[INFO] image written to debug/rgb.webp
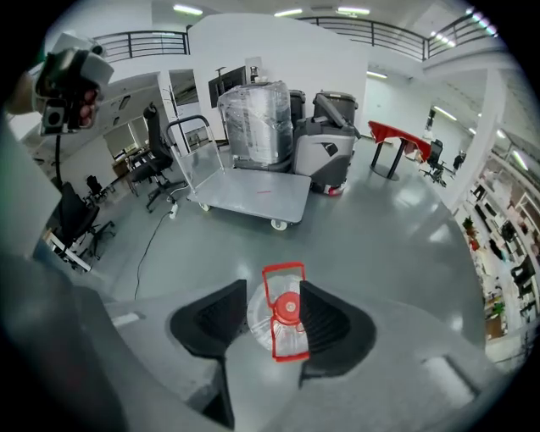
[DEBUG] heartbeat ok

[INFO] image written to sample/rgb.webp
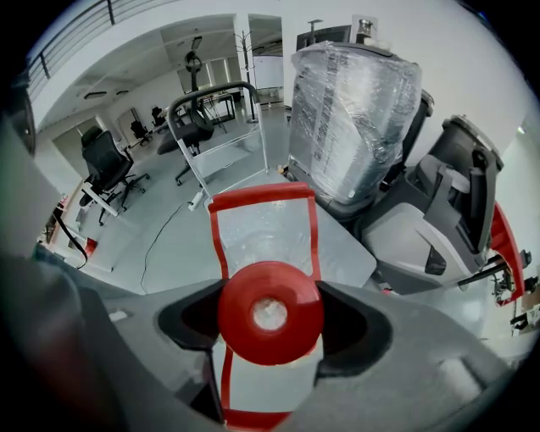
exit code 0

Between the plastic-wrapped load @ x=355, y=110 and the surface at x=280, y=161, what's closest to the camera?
plastic-wrapped load @ x=355, y=110
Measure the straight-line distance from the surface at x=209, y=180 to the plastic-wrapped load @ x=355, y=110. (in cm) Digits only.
139.5
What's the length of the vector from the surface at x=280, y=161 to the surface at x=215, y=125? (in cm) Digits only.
201.8
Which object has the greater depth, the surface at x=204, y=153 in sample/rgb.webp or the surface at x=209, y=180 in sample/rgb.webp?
surface at x=209, y=180 in sample/rgb.webp
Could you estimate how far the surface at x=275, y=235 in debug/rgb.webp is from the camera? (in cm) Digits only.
98.3
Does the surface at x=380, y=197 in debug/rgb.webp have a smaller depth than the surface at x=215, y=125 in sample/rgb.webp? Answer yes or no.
yes
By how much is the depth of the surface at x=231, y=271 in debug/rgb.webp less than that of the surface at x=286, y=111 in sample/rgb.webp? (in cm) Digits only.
180.6
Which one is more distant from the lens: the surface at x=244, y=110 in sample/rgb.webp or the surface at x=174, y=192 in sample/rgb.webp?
surface at x=244, y=110 in sample/rgb.webp
